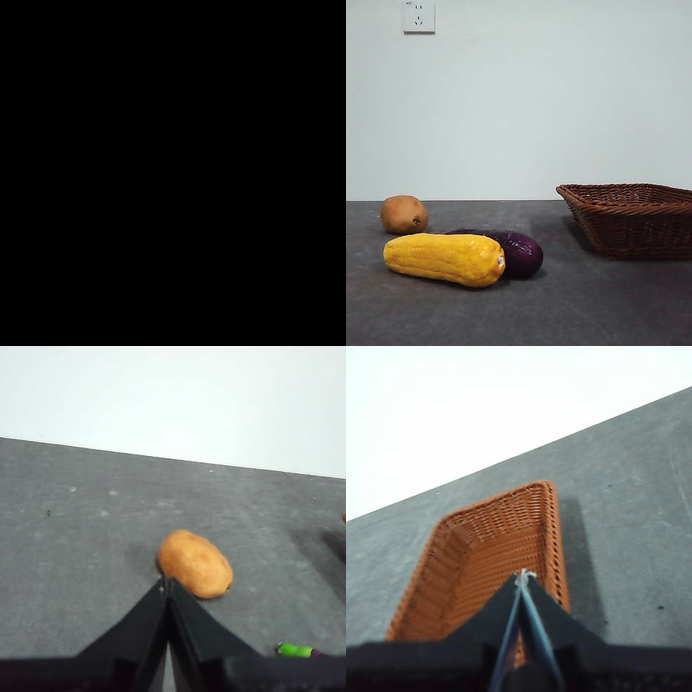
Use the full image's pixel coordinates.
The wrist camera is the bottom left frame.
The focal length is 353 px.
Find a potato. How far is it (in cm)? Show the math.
Position in the image: (195, 562)
Edge pixels: (163, 541), (229, 588)
Size in pixels = √((229 − 163)² + (588 − 541)²) = 81 px
True size ≈ 9.1 cm
Distance = focal length × true size ÷ size in pixels = 353 × 9.1 ÷ 81 = 39.7 cm
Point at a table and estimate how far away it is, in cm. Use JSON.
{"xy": [28, 524], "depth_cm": 45.8}
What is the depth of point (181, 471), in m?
0.726
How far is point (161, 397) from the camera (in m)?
0.707
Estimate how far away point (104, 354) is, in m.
0.650
